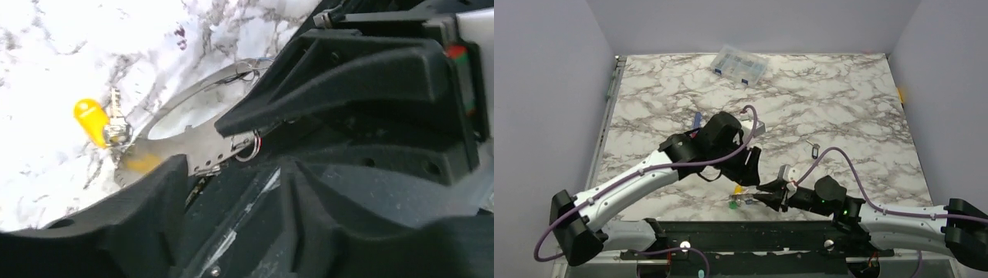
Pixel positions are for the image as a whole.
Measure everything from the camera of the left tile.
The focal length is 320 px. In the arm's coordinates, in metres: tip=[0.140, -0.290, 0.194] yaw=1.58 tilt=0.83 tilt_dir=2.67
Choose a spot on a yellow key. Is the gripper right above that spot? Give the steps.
Yellow key: at (92, 121)
Going straight down, the gripper lands at: (182, 132)
Gap right in the picture ≈ -0.055 m
Gap up in the picture ≈ 0.000 m
Picture right, in the arm's axes = (cos(yaw), sin(yaw)) = (cos(1.58), sin(1.58)) = (-0.009, 1.000)
Picture up, in the arm's axes = (-sin(yaw), cos(yaw)) = (-1.000, -0.009)
Move = gap right · picture right + gap up · picture up = -0.055 · (-0.009, 1.000) + 0.000 · (-1.000, -0.009) = (0.000, -0.055) m
New position = tip + move = (0.140, -0.290) + (0.000, -0.055) = (0.140, -0.345) m
Distance to move = √(0.000² + (-0.055)²) = 0.055 m
Lined up (within 0.02 m)? 0.055 ≥ 0.02, so no
